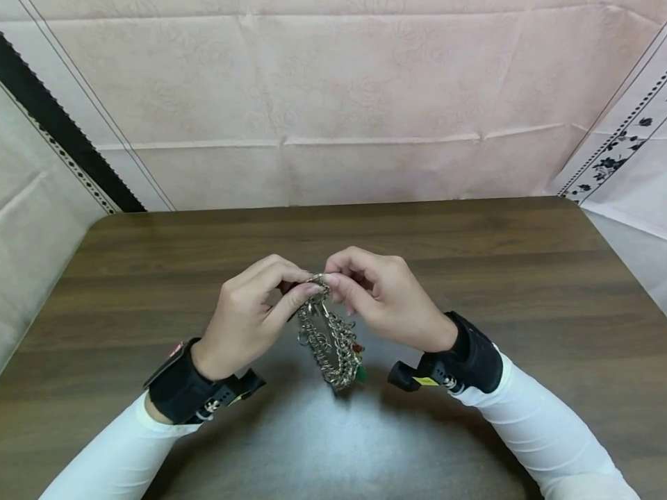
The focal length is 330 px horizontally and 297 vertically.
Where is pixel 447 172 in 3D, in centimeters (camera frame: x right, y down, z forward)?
(21.7, -16.3, 61.4)

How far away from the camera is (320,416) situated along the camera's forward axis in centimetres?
42.4

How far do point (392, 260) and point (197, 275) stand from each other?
1.369ft

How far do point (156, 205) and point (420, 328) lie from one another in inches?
24.47

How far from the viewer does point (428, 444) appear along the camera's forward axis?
401 millimetres

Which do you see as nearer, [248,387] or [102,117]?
[248,387]

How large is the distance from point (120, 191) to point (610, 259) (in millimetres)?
925

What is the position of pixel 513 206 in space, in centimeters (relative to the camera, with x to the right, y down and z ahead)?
(38.7, -10.5, 68.6)

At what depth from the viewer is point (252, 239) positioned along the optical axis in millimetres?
654

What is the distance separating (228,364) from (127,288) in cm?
37.7

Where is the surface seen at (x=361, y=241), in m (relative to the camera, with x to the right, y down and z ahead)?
(0.055, -0.018, 0.635)

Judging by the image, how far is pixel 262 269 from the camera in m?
0.30

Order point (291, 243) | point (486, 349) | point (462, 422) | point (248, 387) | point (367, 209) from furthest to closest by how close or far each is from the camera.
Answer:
point (367, 209), point (291, 243), point (462, 422), point (248, 387), point (486, 349)

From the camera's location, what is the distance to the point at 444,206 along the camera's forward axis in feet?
2.29

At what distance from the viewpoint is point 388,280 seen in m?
0.28

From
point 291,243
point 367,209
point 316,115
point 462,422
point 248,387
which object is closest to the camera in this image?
point 248,387

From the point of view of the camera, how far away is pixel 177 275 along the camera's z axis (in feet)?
1.93

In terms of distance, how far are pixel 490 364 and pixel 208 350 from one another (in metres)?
0.25

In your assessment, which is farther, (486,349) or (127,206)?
(127,206)

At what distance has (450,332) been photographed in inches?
11.35

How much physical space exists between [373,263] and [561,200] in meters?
0.63

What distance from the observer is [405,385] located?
32.8 centimetres
